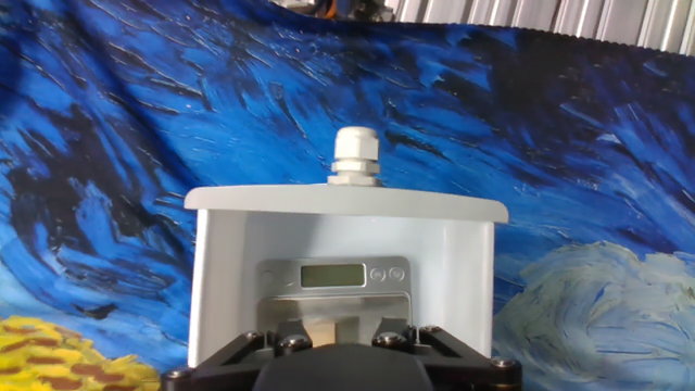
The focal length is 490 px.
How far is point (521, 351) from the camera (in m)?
0.44
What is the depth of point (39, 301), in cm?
43.4
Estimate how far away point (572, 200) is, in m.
0.44
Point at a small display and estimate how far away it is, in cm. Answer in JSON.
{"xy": [338, 275], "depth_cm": 32.4}
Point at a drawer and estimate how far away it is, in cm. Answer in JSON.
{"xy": [217, 270], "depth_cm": 27.5}
